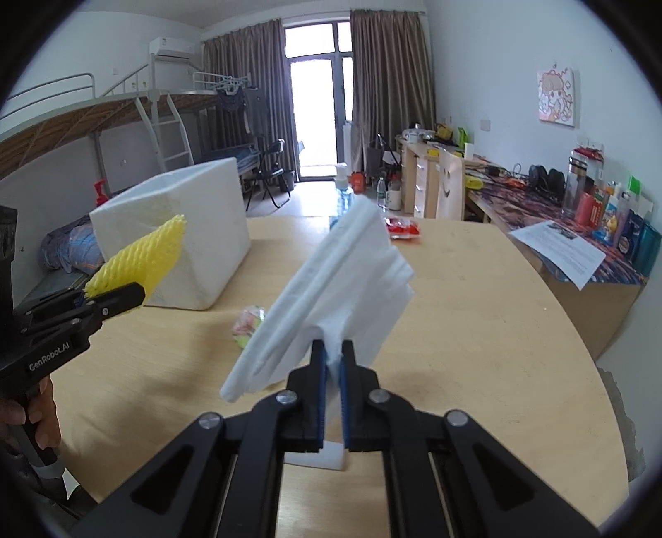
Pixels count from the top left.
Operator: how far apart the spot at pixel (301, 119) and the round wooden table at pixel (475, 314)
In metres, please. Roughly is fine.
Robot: 3.79
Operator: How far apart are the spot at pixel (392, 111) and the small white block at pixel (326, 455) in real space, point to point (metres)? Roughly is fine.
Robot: 3.61
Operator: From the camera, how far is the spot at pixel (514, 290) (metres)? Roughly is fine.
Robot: 0.30
